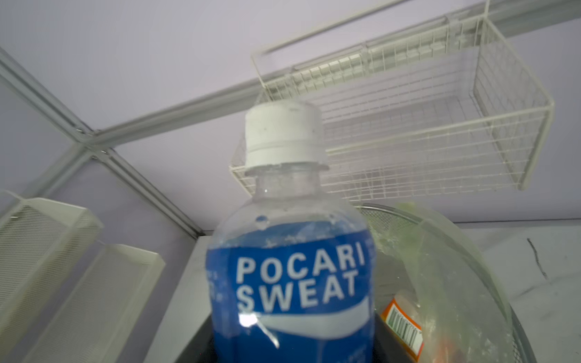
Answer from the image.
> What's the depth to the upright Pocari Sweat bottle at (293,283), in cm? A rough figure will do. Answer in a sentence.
From the viewpoint of this photo, the upright Pocari Sweat bottle at (293,283) is 6 cm away.
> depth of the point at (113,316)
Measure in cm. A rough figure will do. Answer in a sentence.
Relative to the camera, the point at (113,316) sits at a depth of 52 cm.
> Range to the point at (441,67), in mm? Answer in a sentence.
Measured from the camera, the point at (441,67) is 296 mm away.
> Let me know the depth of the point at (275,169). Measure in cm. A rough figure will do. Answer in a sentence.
The point at (275,169) appears at a camera distance of 8 cm.
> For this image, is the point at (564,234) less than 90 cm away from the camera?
yes
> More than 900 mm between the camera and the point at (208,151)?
no
